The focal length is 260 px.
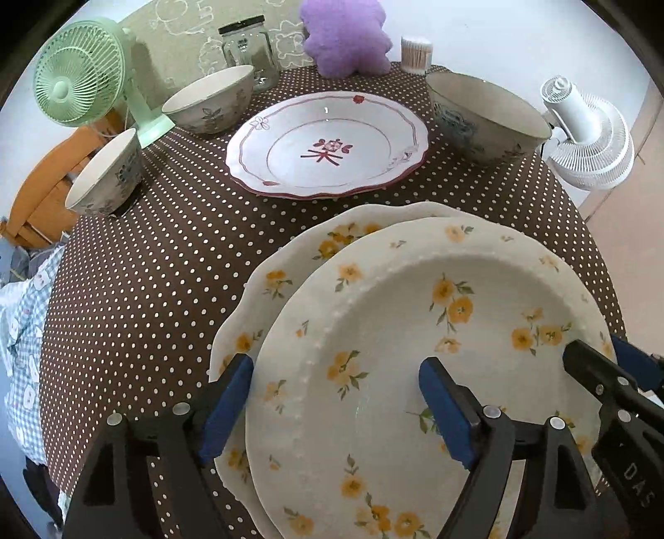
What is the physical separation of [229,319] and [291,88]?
1.216 feet

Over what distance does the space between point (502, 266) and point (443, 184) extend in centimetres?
11.0

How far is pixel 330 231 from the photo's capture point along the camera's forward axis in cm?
13.6

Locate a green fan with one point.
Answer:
(79,74)

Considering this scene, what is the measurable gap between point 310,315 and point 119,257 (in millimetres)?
234

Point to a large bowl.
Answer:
(485,116)

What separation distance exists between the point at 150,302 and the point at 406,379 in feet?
0.64

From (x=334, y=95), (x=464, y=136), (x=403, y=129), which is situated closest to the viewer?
(x=464, y=136)

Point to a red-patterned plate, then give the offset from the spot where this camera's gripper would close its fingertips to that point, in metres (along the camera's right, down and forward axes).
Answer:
[327, 145], offset (-0.006, -0.168, 0.081)

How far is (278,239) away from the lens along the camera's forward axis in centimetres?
17.8

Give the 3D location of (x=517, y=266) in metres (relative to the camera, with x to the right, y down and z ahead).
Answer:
(0.095, -0.011, 0.108)

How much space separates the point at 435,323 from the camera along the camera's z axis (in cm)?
12.5

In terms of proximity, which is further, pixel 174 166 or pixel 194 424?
pixel 174 166

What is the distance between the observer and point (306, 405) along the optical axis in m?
0.10

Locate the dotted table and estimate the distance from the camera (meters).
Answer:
(145, 270), 0.182 meters

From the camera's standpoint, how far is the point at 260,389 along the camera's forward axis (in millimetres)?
100

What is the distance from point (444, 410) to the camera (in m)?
0.08

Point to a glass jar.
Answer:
(248, 49)

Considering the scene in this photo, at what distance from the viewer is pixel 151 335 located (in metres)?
0.16

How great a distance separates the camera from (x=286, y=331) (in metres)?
0.11

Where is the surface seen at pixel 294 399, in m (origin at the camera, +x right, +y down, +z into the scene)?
(-0.017, 0.047, 0.098)

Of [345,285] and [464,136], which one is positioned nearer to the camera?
[345,285]

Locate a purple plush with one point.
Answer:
[344,37]
